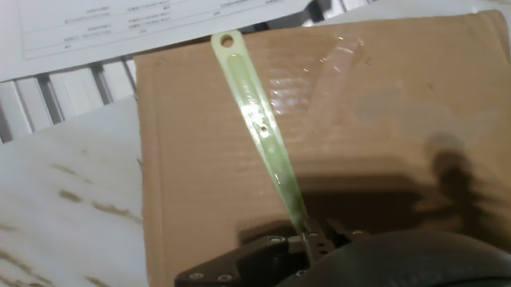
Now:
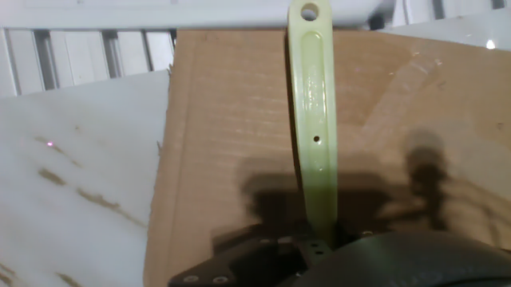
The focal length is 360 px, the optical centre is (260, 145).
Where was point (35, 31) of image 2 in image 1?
[37, 77]
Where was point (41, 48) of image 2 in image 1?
[45, 90]
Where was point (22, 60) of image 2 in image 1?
[31, 103]
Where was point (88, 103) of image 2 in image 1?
[89, 129]
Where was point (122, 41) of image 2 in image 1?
[108, 72]
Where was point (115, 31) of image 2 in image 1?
[101, 65]
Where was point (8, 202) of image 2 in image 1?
[38, 222]
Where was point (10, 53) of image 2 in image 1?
[20, 98]
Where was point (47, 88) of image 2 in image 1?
[55, 123]
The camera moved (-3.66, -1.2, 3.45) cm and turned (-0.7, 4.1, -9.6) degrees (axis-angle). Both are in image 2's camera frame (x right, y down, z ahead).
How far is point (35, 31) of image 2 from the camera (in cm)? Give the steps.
In image 1: (37, 77)
Lens distortion: small
Corrected for the turn = (37, 77) rotated by (0.7, -4.1, 9.6) degrees = (15, 29)
Parallax in x = 15 - 35 = -20 px
Pixels from centre = 15 - 260 = -245 px
Depth = (focal length * move right - pixels from centre * move ahead) / parallax = (360 * (-3.66) - (-245) * 3.45) / (-20) = (-1317.6 - (-845.25)) / (-20) = -472.35 / (-20) = 23.6 cm
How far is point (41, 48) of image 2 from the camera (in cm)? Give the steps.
In image 1: (45, 90)
Lens distortion: small
Corrected for the turn = (45, 90) rotated by (0.7, -4.1, 9.6) degrees = (21, 44)
Parallax in x = 21 - 41 = -20 px
Pixels from centre = 21 - 260 = -239 px
Depth = (focal length * move right - pixels from centre * move ahead) / parallax = (360 * (-3.66) - (-239) * 3.45) / (-20) = (-1317.6 - (-824.55)) / (-20) = -493.05 / (-20) = 24.7 cm
